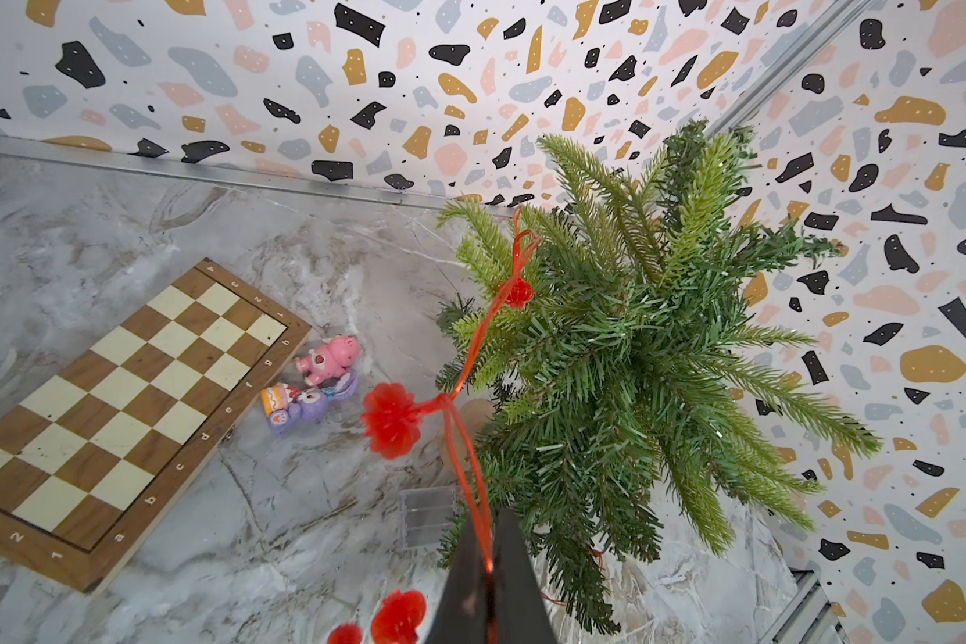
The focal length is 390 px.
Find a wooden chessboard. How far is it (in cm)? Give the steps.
Position in the image: (67, 480)
Endpoints: (60, 372), (192, 479)
Apparent size = √((192 − 60)² + (479 − 372)²) = 170 px
True size ≈ 12.5 cm
Depth = focal length × true size ÷ apparent size = 390 × 12.5 ÷ 170 = 28.7 cm
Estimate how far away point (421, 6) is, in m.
0.43
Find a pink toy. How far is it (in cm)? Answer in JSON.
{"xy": [326, 361], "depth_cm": 40.9}
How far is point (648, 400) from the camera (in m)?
0.25
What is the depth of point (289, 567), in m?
0.34
